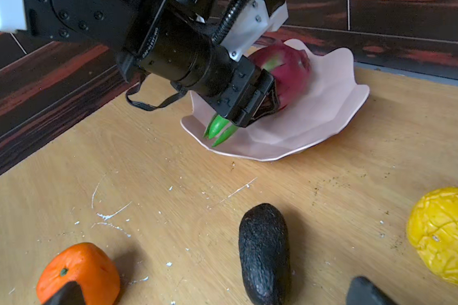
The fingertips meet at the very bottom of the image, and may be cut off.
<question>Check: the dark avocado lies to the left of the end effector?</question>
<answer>no</answer>
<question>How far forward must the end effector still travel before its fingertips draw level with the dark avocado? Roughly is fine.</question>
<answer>Around 12 centimeters to go.</answer>
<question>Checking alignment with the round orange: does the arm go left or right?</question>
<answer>The round orange? left.</answer>
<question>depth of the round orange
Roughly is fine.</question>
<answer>About 27 centimeters.</answer>
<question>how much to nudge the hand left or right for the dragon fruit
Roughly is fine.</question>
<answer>Close to 10 centimeters right.</answer>
